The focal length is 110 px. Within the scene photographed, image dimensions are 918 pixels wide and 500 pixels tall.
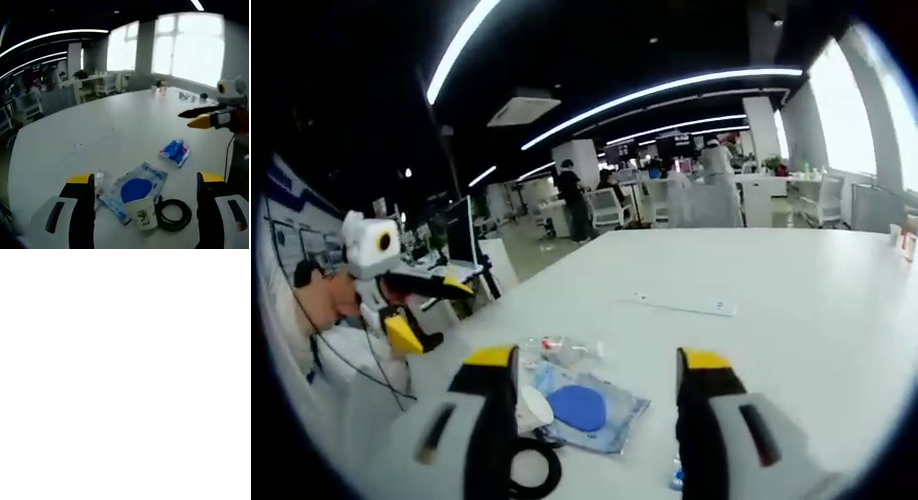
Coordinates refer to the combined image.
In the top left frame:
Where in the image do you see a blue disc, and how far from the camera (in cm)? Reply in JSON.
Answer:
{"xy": [134, 187], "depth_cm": 30.0}

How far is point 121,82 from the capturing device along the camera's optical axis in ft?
9.562

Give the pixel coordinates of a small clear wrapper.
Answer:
(99, 181)

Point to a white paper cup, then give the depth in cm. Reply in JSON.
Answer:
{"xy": [141, 212], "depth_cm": 18.7}

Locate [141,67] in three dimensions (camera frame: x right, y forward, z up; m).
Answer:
(0.438, 2.797, 1.609)

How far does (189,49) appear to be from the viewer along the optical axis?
1.632m

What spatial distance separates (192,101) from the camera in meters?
1.105

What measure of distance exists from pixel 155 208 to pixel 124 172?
0.567 ft

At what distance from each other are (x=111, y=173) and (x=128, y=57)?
3540mm

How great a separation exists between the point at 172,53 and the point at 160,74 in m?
0.620

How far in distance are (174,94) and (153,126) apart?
3.140 ft

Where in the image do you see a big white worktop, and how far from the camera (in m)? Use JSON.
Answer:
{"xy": [101, 129], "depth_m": 0.609}

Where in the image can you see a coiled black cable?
[173, 213]

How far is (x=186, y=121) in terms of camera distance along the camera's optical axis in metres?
0.677

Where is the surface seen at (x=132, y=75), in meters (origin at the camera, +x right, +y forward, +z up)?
(0.208, 3.182, 1.502)

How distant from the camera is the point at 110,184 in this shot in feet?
1.058

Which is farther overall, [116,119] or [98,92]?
[98,92]

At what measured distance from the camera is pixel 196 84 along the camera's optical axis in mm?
1821

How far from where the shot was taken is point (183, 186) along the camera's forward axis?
0.958 feet

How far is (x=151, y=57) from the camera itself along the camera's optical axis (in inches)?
95.87

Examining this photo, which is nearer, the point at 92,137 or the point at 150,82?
the point at 92,137

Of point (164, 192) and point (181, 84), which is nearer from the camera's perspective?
point (164, 192)
